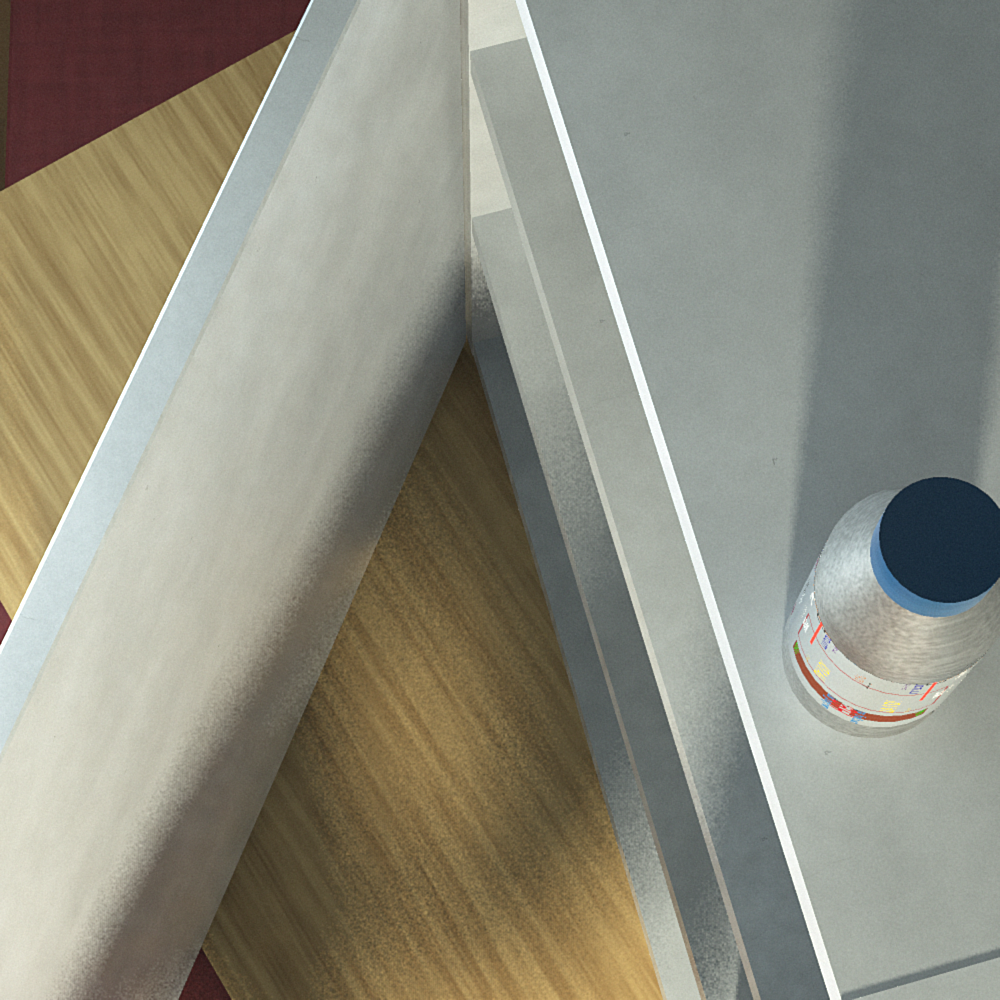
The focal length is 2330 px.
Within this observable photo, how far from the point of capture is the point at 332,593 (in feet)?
3.446

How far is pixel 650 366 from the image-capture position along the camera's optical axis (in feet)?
2.171

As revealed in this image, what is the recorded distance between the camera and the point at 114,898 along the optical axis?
838 millimetres

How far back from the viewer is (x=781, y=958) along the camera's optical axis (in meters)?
0.759

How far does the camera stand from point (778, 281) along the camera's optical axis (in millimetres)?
670

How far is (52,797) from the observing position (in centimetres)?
69.6

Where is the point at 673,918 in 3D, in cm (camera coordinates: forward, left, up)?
(105.7, -7.9, -18.9)

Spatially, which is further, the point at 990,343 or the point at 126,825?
the point at 126,825

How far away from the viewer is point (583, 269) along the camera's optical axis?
0.830m

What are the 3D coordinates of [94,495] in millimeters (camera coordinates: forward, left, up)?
(649, 113, 1)

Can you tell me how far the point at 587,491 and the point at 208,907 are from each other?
263 millimetres

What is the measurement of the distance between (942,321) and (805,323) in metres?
0.039

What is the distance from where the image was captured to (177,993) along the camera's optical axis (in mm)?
1050

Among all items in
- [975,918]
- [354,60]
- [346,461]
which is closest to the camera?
[975,918]

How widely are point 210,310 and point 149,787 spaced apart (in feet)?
0.743

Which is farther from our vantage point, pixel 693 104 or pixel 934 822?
pixel 693 104

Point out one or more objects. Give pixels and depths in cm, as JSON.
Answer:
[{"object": "bottle", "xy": [896, 607], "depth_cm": 54.3}]

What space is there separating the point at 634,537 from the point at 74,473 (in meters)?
0.420
